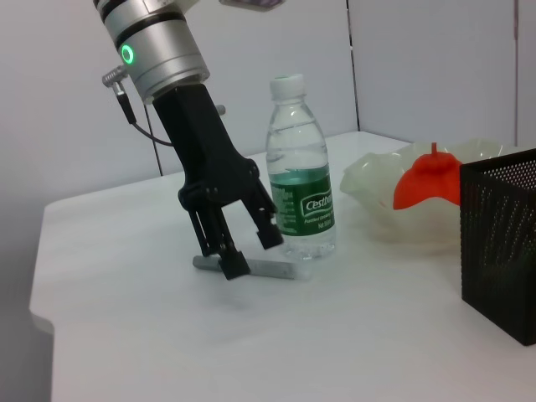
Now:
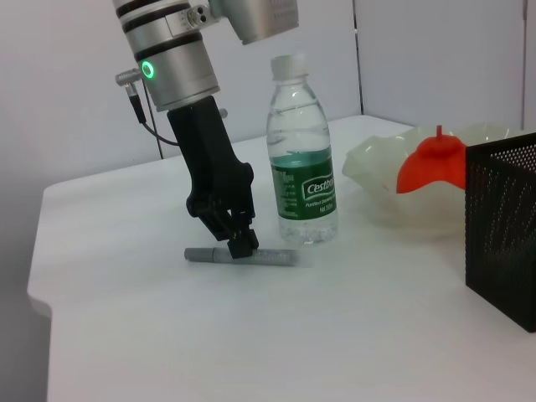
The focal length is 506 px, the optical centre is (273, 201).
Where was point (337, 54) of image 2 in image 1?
[334, 72]
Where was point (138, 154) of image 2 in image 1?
[138, 171]
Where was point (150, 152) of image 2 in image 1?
[149, 170]
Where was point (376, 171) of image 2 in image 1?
[373, 187]
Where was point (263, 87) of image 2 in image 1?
[261, 105]
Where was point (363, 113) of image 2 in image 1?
[359, 129]
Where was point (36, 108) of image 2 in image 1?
[37, 126]
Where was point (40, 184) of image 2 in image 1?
[40, 202]
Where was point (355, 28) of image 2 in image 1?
[351, 45]
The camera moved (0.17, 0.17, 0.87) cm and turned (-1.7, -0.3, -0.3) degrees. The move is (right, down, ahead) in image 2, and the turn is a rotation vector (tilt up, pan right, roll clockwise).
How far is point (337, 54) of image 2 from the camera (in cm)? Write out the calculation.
In image 1: (334, 72)
Lens distortion: small
Corrected for the turn = (334, 72) rotated by (1.7, 0.3, 0.3) degrees = (338, 56)
Shift in y = 56 - 54 = 2 px, too small to triangulate
Depth ≈ 95.1 cm
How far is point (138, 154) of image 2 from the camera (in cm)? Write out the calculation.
In image 1: (138, 171)
Lens distortion: small
Corrected for the turn = (138, 171) rotated by (1.7, 0.3, 0.3) degrees = (141, 155)
Shift in x = 141 - 138 = 3 px, too small to triangulate
Depth ≈ 88.9 cm
